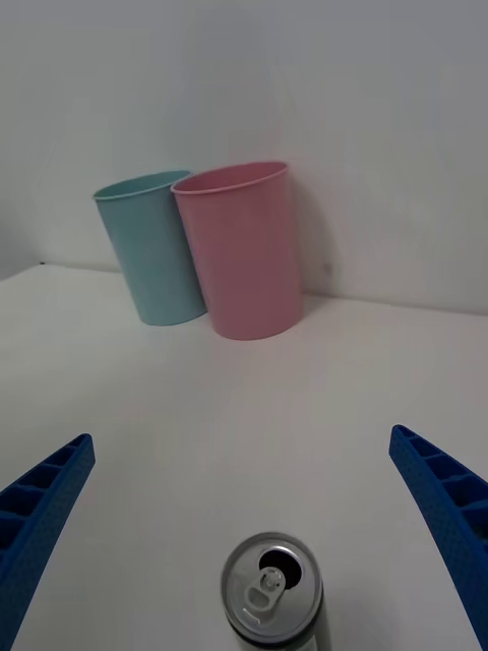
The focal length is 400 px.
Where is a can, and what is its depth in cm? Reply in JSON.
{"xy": [264, 591], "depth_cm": 19.9}
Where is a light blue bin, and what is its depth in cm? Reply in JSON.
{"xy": [144, 227], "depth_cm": 58.2}
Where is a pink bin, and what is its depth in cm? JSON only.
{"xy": [241, 236], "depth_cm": 50.7}
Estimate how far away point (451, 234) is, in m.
0.51
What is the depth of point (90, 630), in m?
0.29
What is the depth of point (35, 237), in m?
1.09
